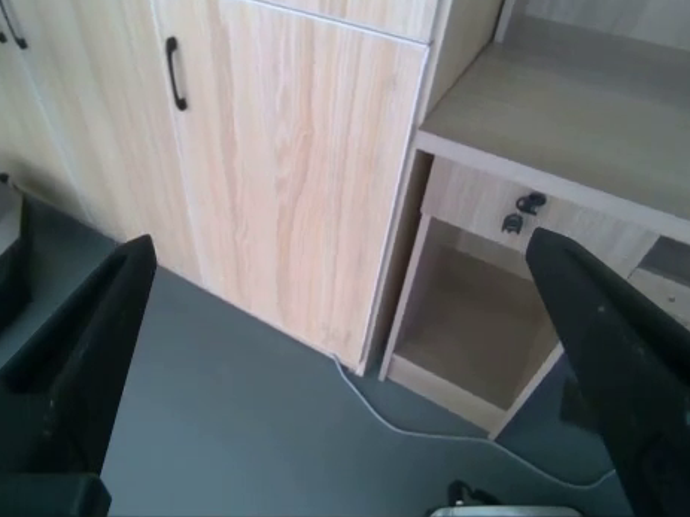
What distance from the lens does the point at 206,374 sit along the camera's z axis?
3.301ft

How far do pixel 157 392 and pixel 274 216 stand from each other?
46.2cm

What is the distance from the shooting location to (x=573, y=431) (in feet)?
3.319

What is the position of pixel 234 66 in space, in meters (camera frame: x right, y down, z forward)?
(-0.153, -0.263, 0.666)

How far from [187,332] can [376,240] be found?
537 millimetres

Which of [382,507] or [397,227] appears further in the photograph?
[382,507]

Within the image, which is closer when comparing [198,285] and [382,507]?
[382,507]

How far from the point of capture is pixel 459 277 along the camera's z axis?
43.58 inches

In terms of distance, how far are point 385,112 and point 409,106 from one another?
3.2 cm

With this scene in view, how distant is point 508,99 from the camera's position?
0.679 meters

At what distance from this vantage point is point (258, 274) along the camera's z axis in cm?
94.5

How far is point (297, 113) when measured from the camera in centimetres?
67.3

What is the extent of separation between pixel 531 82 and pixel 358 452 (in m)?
0.696

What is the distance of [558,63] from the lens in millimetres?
752

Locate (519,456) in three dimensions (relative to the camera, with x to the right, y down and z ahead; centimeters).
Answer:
(32.8, 38.0, 97.2)

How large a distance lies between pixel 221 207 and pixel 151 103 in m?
0.208

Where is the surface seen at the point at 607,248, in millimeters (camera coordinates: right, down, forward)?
(307, -12, 621)

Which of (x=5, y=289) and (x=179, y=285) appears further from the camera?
(x=179, y=285)

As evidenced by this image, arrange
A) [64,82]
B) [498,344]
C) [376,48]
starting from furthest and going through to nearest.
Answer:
1. [498,344]
2. [64,82]
3. [376,48]

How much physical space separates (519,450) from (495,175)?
614 mm

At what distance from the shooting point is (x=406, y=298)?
0.850 meters

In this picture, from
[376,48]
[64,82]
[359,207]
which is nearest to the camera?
[376,48]

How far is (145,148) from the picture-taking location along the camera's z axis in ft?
2.826
